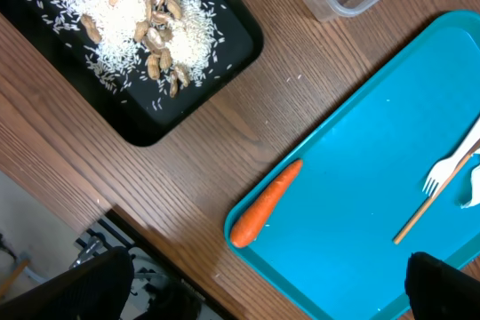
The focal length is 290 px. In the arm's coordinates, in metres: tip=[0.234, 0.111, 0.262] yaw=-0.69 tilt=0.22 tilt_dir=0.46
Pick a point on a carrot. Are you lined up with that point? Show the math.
Carrot: at (246, 229)
Spot straight below the gripper: (250, 132)
Offset right in the image ≈ -0.006 m
Offset up in the image ≈ -0.118 m
Image right, in the arm's axes = (cos(yaw), sin(yaw)) = (cos(-0.69), sin(-0.69)) = (0.771, -0.637)
Image up, in the arm's axes = (-sin(yaw), cos(yaw)) = (0.637, 0.771)
Move = offset right * image right + offset up * image up = -0.006 * (0.771, -0.637) + (-0.118) * (0.637, 0.771) = (-0.080, -0.087) m
Target = tip + move = (0.234, 0.111) + (-0.080, -0.087) = (0.154, 0.024) m
Distance to move = sqrt((-0.080)^2 + (-0.087)^2) = 0.118 m
Lined up (within 0.02 m)? 0.118 >= 0.02, so no
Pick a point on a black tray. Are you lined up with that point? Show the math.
Black tray: at (140, 123)
Spot straight below the gripper: (250, 132)
Offset right in the image ≈ -0.131 m
Offset up in the image ≈ 0.011 m
Image right, in the arm's axes = (cos(yaw), sin(yaw)) = (cos(-0.69), sin(-0.69)) = (0.771, -0.637)
Image up, in the arm's axes = (-sin(yaw), cos(yaw)) = (0.637, 0.771)
Move = offset right * image right + offset up * image up = -0.131 * (0.771, -0.637) + 0.011 * (0.637, 0.771) = (-0.094, 0.092) m
Target = tip + move = (0.234, 0.111) + (-0.094, 0.092) = (0.140, 0.203) m
Distance to move = sqrt((-0.094)^2 + 0.092^2) = 0.132 m
Lined up (within 0.02 m)? 0.132 >= 0.02, so no
